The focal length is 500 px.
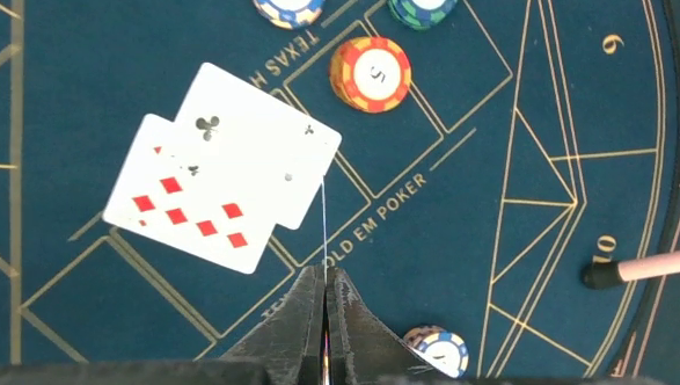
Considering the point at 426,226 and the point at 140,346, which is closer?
the point at 140,346

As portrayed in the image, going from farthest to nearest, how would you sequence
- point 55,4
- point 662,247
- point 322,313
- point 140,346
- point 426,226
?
point 662,247
point 426,226
point 140,346
point 55,4
point 322,313

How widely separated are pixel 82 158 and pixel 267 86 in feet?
0.35

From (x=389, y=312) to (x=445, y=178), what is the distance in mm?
94

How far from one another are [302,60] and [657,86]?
257 mm

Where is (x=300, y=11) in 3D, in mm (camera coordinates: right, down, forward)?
(-22, -97, 275)

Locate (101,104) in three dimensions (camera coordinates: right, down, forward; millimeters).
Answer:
(-126, -46, 264)

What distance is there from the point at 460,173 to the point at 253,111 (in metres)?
0.14

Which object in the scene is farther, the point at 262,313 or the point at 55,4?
the point at 262,313

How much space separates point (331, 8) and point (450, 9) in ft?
0.23

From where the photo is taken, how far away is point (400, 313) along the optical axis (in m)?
0.33

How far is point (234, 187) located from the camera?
288 millimetres

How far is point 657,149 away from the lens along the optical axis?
37.0cm

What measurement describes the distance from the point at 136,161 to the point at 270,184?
0.244 ft

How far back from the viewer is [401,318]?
1.074ft

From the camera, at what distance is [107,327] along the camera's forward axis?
27.6cm

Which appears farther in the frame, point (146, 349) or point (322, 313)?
point (146, 349)

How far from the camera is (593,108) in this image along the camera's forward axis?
35.1 centimetres

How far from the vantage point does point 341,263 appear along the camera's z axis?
0.31 meters

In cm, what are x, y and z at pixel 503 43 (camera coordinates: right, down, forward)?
(10.4, -9.4, 32.7)

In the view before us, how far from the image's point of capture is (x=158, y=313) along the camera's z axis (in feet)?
0.93

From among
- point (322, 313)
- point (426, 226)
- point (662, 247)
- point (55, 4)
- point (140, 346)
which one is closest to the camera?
point (322, 313)

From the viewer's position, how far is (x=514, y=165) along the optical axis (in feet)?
1.11
